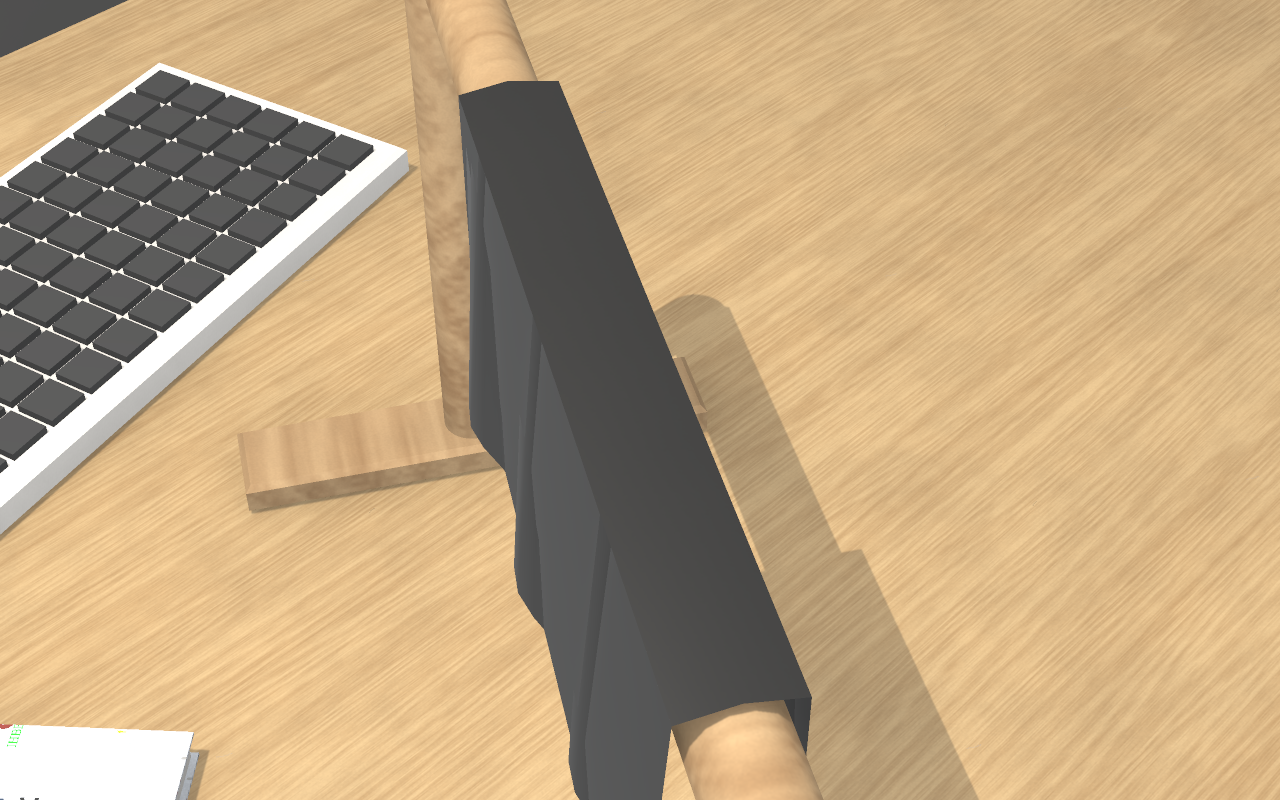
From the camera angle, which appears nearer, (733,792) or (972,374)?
(733,792)

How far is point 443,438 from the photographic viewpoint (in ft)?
2.14

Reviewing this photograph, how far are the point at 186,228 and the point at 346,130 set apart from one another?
8.8cm

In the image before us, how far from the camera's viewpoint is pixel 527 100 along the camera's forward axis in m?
0.44

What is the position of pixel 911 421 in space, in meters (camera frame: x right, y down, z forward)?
(0.096, 0.008, 0.676)

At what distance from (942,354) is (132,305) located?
298mm

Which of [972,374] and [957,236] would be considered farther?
[957,236]

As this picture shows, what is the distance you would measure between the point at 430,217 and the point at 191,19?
1.098 feet

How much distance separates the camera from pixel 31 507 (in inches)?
25.38

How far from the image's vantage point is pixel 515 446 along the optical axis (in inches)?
17.07

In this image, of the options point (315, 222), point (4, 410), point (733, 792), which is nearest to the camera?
point (733, 792)

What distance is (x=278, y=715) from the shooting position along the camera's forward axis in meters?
0.58

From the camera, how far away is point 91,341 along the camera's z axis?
68.6 cm

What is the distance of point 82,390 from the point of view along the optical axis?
2.188 feet

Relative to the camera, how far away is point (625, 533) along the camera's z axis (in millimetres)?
340

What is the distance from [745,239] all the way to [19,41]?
56.1cm

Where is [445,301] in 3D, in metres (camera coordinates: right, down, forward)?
(-0.062, -0.032, 0.612)

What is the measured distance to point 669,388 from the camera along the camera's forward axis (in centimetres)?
36.8

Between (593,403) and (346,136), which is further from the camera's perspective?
(346,136)

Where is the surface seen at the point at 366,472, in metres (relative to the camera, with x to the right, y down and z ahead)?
(-0.092, 0.024, 0.643)

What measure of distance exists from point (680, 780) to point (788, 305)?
223mm

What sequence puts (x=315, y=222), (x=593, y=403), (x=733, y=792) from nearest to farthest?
(x=733, y=792)
(x=593, y=403)
(x=315, y=222)

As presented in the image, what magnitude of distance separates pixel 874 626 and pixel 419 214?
27.0 centimetres
